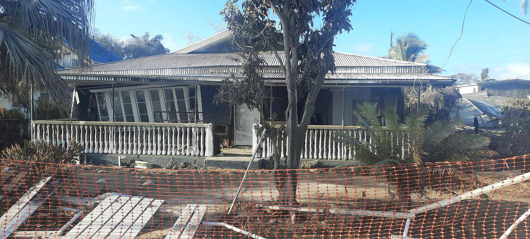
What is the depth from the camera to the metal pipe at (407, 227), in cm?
459.2
